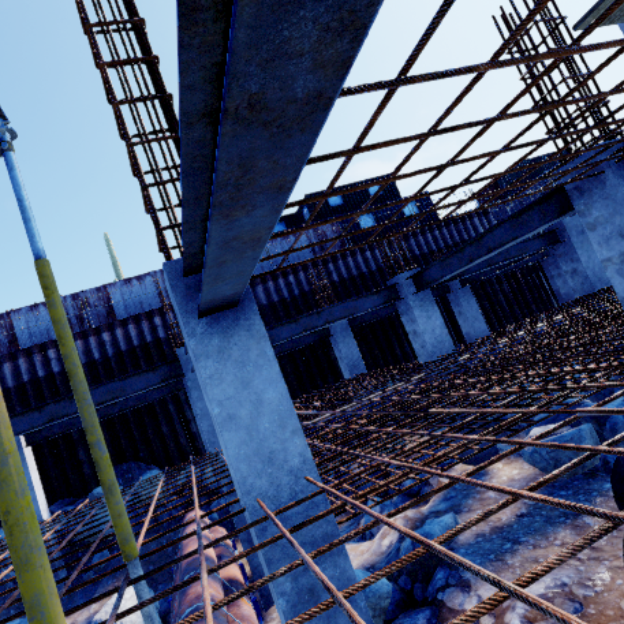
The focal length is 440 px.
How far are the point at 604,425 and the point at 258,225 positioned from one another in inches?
346

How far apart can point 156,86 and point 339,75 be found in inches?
149

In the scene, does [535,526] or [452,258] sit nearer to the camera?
[535,526]

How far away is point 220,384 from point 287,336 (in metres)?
5.70

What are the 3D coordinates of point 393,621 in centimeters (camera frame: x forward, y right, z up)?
(551, 101, -386)

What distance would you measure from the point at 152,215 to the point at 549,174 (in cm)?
378

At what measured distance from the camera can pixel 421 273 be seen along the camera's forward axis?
31.1 feet

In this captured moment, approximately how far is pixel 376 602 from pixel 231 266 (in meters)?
5.04

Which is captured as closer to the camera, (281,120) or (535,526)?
(281,120)

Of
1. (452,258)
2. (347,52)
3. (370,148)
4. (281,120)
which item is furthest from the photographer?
(452,258)

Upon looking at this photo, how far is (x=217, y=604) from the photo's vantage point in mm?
1919

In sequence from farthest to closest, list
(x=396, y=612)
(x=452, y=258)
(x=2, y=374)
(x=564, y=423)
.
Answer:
(x=2, y=374), (x=452, y=258), (x=396, y=612), (x=564, y=423)

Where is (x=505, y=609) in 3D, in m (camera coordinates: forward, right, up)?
(4.79, 2.06, -3.19)

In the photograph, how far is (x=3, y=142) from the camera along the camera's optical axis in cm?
297

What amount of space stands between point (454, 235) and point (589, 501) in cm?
1760

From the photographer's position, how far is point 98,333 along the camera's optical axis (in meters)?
16.8

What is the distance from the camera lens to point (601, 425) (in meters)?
8.29

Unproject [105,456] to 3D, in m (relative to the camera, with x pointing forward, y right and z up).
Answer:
(2.75, -1.33, -0.92)

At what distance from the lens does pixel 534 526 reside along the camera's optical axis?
6.22m

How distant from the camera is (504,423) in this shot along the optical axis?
3.03 m

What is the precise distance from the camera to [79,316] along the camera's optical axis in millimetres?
18933

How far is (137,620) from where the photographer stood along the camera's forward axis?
26.2 feet

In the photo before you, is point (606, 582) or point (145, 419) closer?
point (606, 582)
